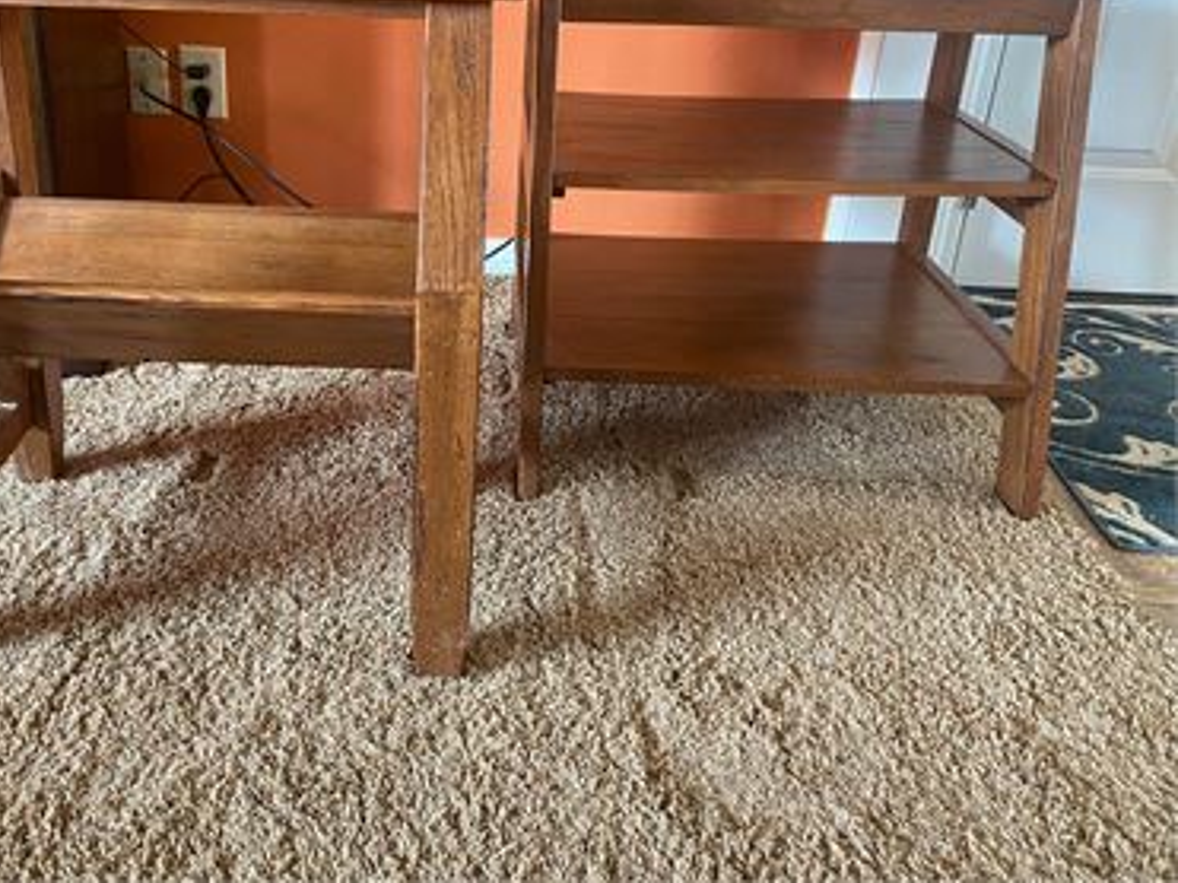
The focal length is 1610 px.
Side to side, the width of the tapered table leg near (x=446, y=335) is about 5 centimetres.
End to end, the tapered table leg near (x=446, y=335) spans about 55 centimetres.
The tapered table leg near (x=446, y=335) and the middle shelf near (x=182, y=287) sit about 27 centimetres from each other.
